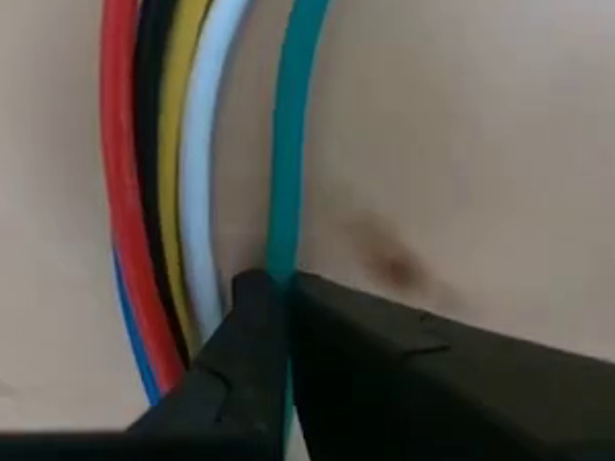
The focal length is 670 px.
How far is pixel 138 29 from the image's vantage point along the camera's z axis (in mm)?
87

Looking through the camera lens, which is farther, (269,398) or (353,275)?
(353,275)

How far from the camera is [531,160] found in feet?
0.319

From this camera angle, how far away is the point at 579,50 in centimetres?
9.1

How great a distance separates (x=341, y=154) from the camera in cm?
9.5

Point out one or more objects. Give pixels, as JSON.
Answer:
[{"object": "cables", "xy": [206, 58]}]

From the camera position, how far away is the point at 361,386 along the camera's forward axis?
74mm

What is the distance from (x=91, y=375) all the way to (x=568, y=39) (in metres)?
0.089

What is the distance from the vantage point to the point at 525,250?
10.2 centimetres

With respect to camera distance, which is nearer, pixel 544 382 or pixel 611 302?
pixel 544 382

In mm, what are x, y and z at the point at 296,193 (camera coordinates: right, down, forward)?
(-2, -5, 95)

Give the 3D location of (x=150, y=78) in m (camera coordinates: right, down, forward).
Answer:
(-0.022, -0.021, 0.089)

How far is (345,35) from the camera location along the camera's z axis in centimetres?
8.7

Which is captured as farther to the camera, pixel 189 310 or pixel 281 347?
pixel 189 310

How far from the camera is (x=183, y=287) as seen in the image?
0.326ft

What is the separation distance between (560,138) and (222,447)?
76mm

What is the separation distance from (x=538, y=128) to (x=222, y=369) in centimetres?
5.6
